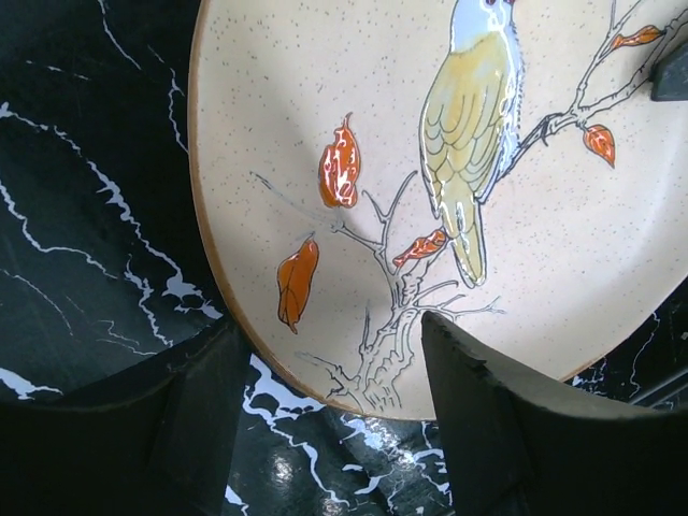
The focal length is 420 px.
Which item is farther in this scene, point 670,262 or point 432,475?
point 432,475

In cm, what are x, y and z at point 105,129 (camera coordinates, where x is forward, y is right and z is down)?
(11.8, -6.8, -3.8)

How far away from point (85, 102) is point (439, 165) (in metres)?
0.11

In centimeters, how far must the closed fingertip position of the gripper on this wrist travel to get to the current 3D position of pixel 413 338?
3.7

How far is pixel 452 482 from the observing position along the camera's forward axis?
110mm

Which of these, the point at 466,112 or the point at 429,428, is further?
the point at 429,428

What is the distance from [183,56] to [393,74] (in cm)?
6.1

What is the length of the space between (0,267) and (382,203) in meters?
0.12

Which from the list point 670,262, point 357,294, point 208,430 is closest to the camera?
point 208,430

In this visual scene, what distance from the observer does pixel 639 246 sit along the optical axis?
17.8cm

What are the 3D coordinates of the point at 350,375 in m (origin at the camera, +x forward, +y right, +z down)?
(0.163, 0.002, 0.044)

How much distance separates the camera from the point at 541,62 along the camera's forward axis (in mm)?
138

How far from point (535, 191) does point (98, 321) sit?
0.545 ft

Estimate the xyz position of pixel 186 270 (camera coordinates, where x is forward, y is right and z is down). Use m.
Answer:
(0.142, -0.054, 0.003)

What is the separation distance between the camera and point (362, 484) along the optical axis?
0.22 metres

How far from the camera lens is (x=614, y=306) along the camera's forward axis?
0.609 ft

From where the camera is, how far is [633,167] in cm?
16.5

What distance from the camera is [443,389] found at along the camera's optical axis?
0.392ft

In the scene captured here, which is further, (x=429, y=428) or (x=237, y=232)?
(x=429, y=428)

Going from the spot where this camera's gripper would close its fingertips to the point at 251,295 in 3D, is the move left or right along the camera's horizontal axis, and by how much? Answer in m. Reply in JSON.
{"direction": "left", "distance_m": 0.029}

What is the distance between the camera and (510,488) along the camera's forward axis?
73 mm

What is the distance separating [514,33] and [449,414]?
117 mm

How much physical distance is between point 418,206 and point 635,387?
210 mm

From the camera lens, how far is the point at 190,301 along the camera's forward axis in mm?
148

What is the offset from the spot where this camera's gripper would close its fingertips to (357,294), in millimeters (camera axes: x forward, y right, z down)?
(5, 6, -8)

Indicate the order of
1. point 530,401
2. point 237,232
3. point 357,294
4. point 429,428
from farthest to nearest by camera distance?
point 429,428
point 357,294
point 237,232
point 530,401

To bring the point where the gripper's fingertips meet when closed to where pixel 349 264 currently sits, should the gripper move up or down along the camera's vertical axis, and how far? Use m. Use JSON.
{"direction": "up", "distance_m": 0.018}
